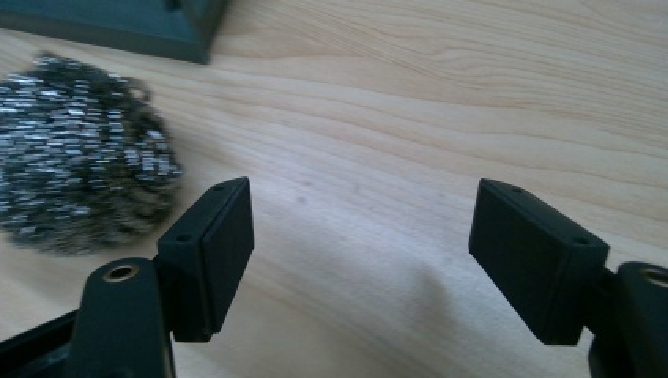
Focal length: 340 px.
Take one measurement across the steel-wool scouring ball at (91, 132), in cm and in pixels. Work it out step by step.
Real size ≈ 6.0 cm
Edges: (91, 66), (91, 251)
Apparent size = 251 - 66 = 185 px
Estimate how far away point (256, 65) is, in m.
0.172
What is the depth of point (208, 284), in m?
0.065
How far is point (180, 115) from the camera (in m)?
0.157
